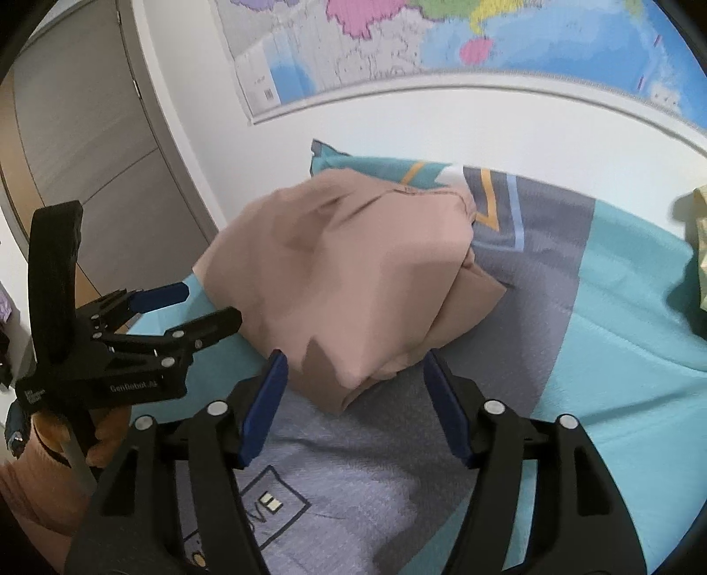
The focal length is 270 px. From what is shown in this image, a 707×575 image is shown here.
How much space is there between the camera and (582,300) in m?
0.161

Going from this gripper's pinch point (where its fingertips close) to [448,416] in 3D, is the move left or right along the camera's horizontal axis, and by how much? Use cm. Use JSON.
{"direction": "right", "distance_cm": 3.0}

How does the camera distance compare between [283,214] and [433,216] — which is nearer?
[433,216]

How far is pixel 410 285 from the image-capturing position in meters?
0.166

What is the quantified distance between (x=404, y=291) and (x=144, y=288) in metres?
1.344

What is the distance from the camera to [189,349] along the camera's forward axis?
12.9 cm

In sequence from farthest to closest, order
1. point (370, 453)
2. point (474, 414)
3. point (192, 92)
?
point (192, 92) → point (370, 453) → point (474, 414)

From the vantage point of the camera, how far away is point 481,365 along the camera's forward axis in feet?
0.521

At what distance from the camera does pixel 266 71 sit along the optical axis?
368mm

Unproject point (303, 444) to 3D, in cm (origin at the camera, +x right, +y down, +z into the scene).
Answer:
(-3.2, 9.8, 14.9)

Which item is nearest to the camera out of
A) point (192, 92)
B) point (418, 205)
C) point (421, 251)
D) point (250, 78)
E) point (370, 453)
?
point (370, 453)

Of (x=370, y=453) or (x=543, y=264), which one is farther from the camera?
(x=543, y=264)

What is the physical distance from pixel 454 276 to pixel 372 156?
26.7cm

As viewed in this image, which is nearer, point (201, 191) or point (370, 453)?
point (370, 453)

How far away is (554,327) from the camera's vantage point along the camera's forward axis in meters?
0.157

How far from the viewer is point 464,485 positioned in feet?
0.354

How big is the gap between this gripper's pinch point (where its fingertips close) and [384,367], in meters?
0.028

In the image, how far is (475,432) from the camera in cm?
6.5

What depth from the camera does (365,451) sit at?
138mm

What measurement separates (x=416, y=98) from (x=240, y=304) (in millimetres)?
289

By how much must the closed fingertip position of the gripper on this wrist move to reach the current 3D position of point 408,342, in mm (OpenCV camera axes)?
(29, -7, 17)

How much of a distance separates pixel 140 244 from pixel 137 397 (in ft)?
4.130

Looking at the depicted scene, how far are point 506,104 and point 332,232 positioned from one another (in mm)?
216

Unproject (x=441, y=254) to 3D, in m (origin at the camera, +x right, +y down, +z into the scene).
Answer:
(0.060, -0.024, 0.179)

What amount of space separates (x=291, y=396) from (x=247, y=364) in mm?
55

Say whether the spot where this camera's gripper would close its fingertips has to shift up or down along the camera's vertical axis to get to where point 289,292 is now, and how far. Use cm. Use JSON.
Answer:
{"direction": "up", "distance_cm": 3.4}

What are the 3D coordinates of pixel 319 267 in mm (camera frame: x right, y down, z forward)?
(-25, -15, 196)
